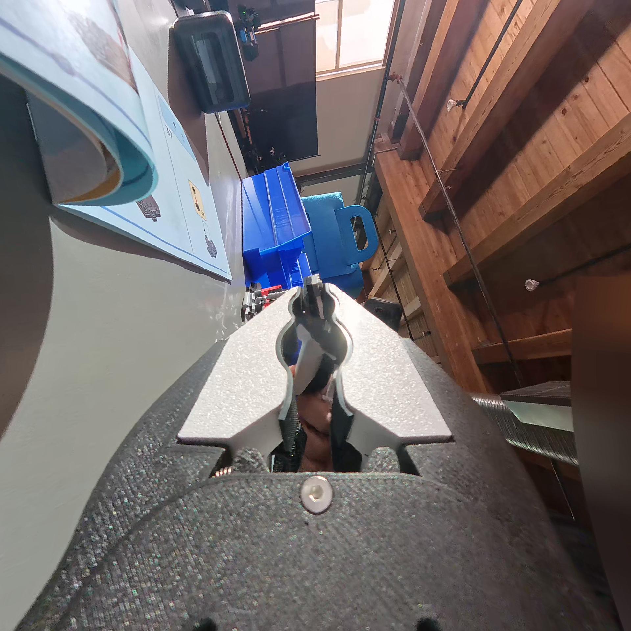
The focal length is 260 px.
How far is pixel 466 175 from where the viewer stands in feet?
11.51

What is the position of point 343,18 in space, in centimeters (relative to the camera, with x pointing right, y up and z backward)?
(33.8, 356.3, -318.0)

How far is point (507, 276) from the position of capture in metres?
3.26

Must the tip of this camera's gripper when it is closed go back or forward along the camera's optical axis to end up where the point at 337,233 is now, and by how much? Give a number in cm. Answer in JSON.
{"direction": "forward", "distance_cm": 64.0}

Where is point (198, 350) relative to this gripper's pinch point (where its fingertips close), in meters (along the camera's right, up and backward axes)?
(-0.071, -0.037, -0.008)

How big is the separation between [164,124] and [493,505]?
25.6 cm

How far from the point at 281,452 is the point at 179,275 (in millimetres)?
127

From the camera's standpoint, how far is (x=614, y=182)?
2042 mm

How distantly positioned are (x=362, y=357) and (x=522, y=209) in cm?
330.1

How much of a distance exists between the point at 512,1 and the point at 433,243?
253.6 centimetres

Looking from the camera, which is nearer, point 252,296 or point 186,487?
point 186,487

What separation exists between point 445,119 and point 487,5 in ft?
3.57

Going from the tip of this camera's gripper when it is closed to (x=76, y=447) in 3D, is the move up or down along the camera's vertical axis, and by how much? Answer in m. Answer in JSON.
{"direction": "down", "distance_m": 0.051}

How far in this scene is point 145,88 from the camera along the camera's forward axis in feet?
0.54

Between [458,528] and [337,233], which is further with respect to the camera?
[337,233]

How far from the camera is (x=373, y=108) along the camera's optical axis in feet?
13.94

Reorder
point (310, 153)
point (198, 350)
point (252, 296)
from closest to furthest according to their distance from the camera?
point (198, 350) < point (252, 296) < point (310, 153)

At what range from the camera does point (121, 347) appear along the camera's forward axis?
96 millimetres

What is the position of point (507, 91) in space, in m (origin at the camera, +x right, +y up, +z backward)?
(1.788, 2.088, -2.468)

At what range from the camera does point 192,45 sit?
0.885ft

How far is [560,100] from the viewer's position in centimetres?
226.4

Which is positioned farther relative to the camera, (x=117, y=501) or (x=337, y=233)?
(x=337, y=233)

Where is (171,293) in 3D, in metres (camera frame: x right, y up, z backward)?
(-0.077, 0.012, -0.141)

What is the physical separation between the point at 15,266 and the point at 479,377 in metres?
4.58

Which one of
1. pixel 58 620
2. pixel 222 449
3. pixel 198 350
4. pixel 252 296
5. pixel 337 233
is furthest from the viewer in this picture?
pixel 337 233

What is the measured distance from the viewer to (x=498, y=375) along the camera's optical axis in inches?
149.24

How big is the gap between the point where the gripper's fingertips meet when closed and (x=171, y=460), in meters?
0.11
